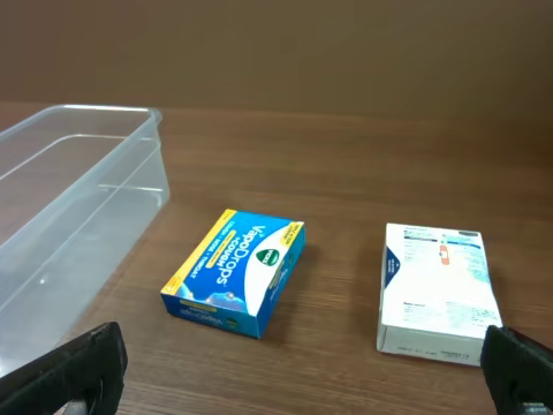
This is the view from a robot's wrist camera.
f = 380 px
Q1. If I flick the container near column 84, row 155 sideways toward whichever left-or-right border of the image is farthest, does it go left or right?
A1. right

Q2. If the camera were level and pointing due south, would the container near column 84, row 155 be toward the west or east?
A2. east

